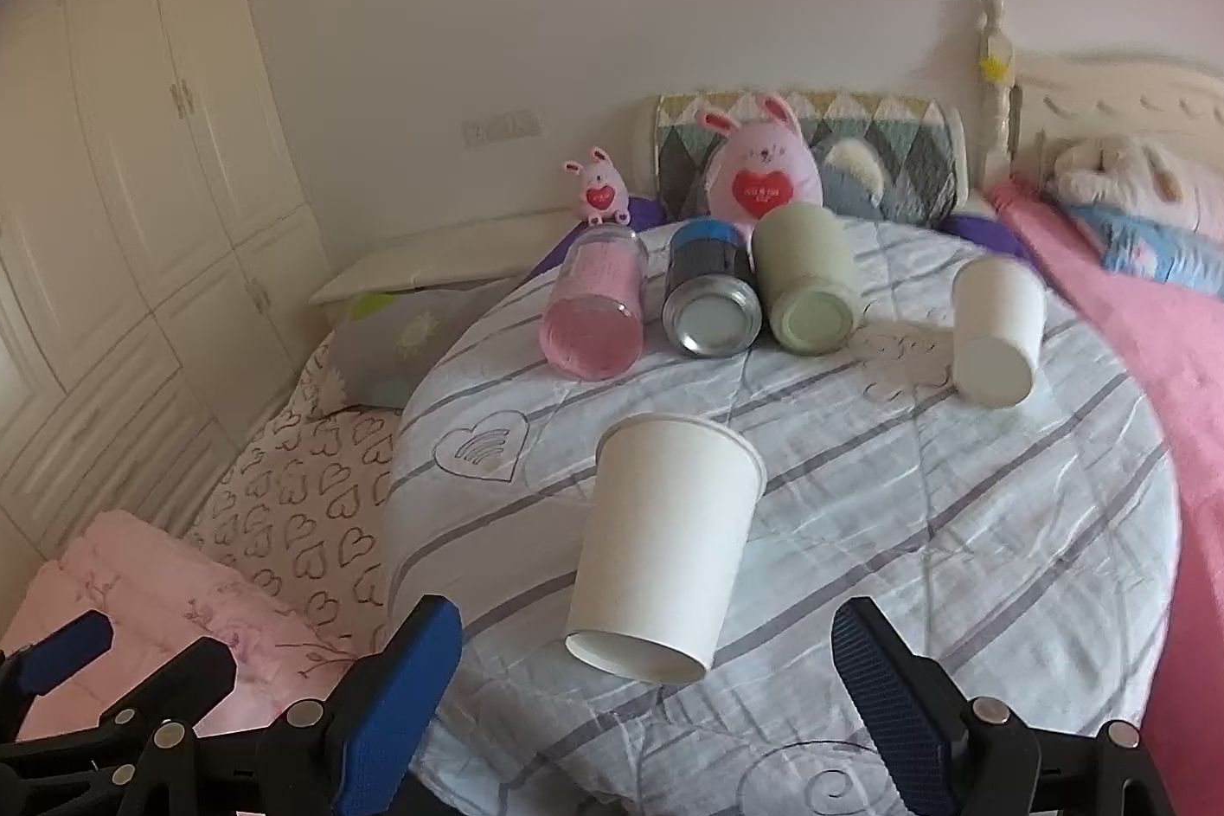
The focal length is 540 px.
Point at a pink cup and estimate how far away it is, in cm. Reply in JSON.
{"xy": [591, 324], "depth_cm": 32.2}
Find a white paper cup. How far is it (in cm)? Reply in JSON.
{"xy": [677, 488], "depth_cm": 18.8}
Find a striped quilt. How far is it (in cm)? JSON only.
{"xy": [1013, 542], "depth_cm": 20.1}
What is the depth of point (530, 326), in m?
0.410
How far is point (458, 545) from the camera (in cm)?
25.9
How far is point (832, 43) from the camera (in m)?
0.876
